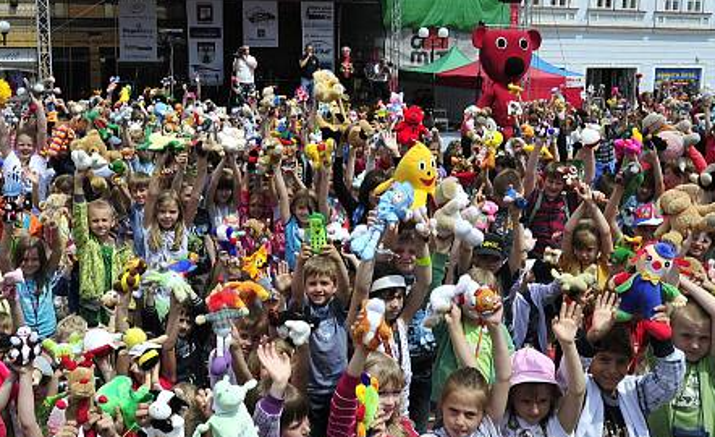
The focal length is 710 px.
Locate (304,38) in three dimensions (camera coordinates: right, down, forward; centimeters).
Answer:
(-155, -530, 2035)

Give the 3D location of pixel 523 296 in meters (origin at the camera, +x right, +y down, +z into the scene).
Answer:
(0.87, 0.40, 3.82)

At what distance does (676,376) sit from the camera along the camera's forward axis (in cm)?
292

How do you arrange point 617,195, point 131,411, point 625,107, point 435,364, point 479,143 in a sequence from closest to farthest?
point 131,411
point 435,364
point 617,195
point 479,143
point 625,107

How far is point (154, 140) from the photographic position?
18.6 ft

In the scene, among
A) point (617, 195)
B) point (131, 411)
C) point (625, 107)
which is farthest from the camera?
point (625, 107)

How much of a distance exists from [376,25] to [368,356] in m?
20.1

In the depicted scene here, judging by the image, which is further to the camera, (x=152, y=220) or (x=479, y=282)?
(x=152, y=220)

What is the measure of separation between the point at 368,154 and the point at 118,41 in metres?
14.2

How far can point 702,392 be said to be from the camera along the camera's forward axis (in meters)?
3.08

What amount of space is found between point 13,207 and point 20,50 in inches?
670

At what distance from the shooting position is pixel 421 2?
849 inches

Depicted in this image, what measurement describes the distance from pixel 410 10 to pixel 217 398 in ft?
67.2

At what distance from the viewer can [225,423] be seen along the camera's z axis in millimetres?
2427

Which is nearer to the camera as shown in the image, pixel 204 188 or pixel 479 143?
pixel 204 188

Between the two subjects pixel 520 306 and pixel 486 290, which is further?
pixel 520 306

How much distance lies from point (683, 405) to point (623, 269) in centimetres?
86

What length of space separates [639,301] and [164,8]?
63.2 ft

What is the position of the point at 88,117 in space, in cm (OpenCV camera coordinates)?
(-301, -113, 773)

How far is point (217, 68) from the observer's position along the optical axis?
19.4 m

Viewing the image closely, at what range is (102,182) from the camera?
4678 millimetres

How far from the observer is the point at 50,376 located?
2779 millimetres

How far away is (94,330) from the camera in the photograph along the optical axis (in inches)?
108
